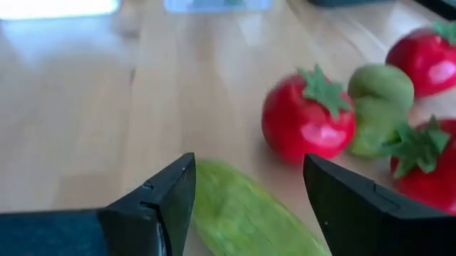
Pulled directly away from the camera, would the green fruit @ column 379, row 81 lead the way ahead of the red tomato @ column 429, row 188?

yes

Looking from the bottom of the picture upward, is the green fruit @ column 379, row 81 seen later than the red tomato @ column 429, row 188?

yes

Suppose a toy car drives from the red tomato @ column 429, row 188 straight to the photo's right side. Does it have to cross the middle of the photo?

no

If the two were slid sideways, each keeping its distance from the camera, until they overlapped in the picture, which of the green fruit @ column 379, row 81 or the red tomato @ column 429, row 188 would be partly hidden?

the green fruit

